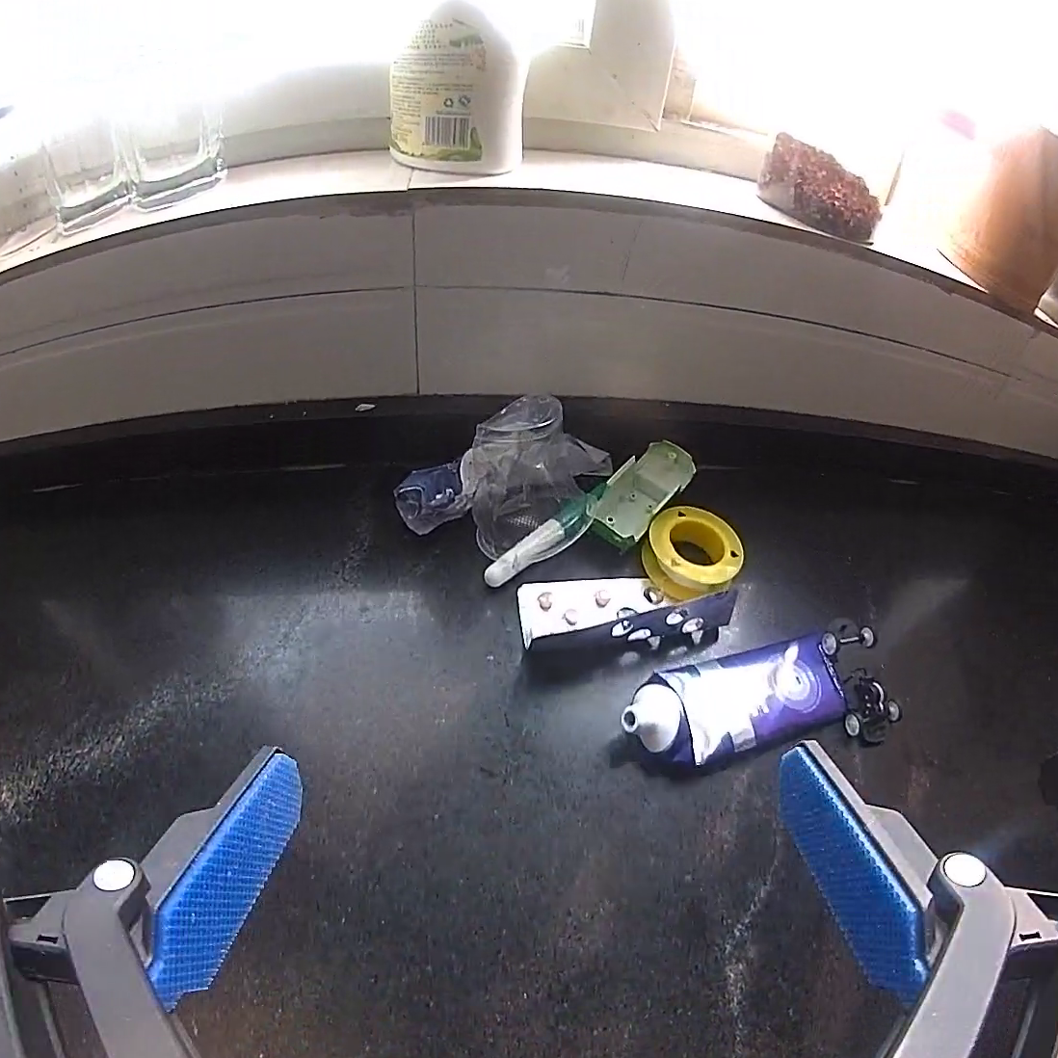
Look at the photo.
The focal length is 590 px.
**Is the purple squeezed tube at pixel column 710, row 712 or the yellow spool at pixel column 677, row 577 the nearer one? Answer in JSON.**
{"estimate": "purple squeezed tube"}

